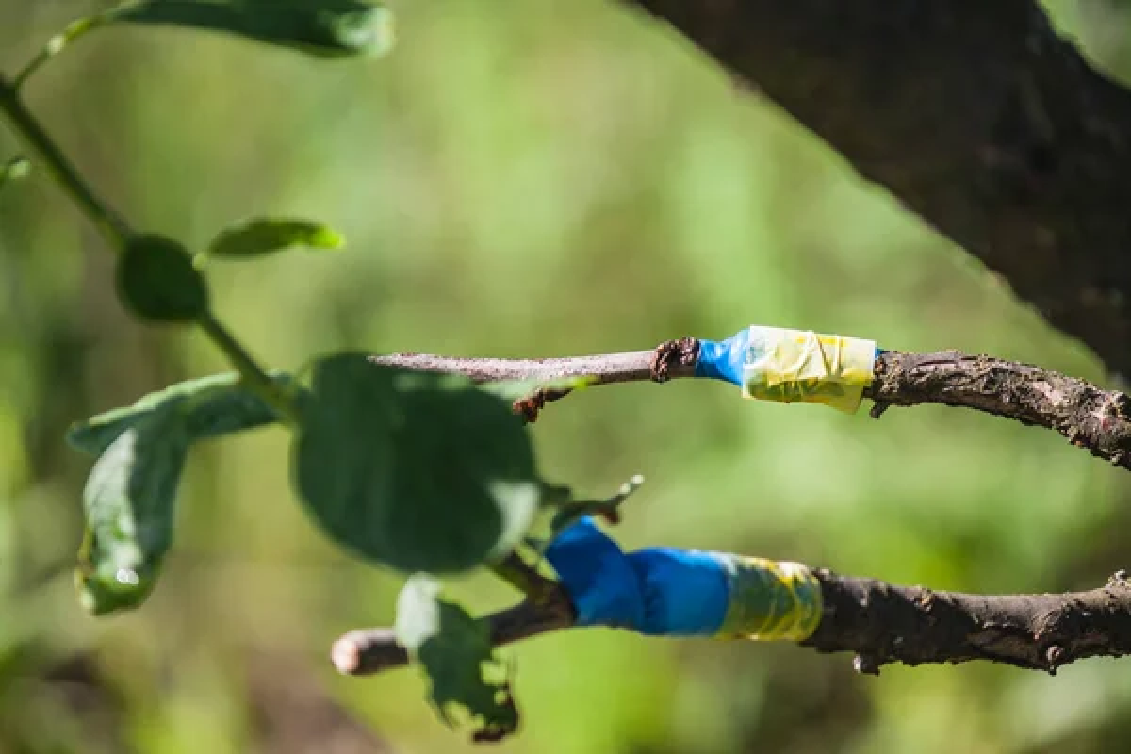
Question: Which of the green leaf at (413, 466) or the blue and yellow tape wrap at (683, 589) is the shorter distance from the camera?
Answer: Weighing the green leaf at (413, 466) against the blue and yellow tape wrap at (683, 589) for camera distance, the nearer is the green leaf.

Question: How long do you think the blue plastic tape at (728, 357) is, in inches?
Answer: Measured along its longest side, the blue plastic tape at (728, 357) is about 1.6 inches.

Question: How wide does the hand have to open to take the yellow plastic tape at (807, 368), in inches?
Answer: For the yellow plastic tape at (807, 368), the width is 0.6 inches.

Question: For a two-finger grasp, how wide is the green leaf at (413, 466), in inches?
Answer: To grasp the green leaf at (413, 466), the gripper must open about 1.6 inches.

Question: Planning a pinch grasp: is the blue and yellow tape wrap at (683, 589) narrower than the 1.2 inches finger gap? Write 1 for yes and 0 for no.
Answer: 1

Question: Depth to the yellow plastic tape at (807, 368), please. (in inches)
Answer: The distance between the lens and the yellow plastic tape at (807, 368) is 16.2 inches.

Question: Tell me the actual length of the yellow plastic tape at (807, 368). (in inches)
Answer: The span of the yellow plastic tape at (807, 368) along its longest direction is 1.1 inches.

Question: What size is the blue and yellow tape wrap at (683, 589) along its longest edge, in inches?
Answer: In the real world, the longest dimension of the blue and yellow tape wrap at (683, 589) is about 2.2 inches.

